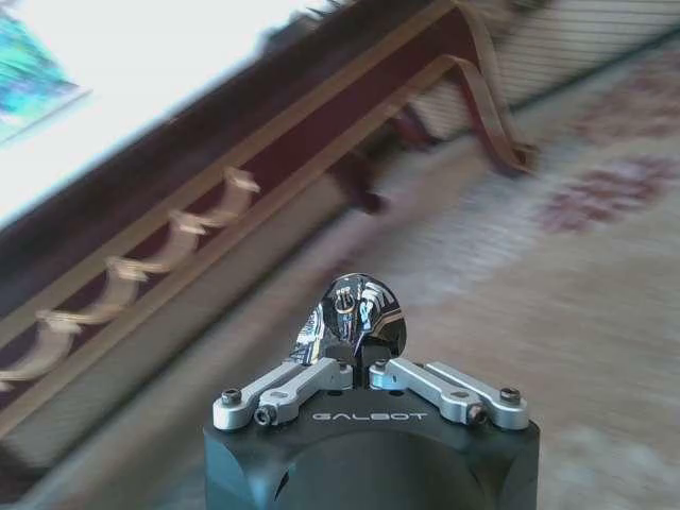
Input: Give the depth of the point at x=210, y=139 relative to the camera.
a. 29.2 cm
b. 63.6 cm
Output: b.
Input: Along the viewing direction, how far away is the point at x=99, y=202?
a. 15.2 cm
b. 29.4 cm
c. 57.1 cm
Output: c.
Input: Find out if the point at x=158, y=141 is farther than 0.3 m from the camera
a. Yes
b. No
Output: a.
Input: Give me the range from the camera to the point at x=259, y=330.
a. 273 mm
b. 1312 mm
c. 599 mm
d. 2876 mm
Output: b.
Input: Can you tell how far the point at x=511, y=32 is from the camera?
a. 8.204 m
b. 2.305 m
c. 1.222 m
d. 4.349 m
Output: c.
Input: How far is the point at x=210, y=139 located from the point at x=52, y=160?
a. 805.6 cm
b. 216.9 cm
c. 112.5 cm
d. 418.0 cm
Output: b.
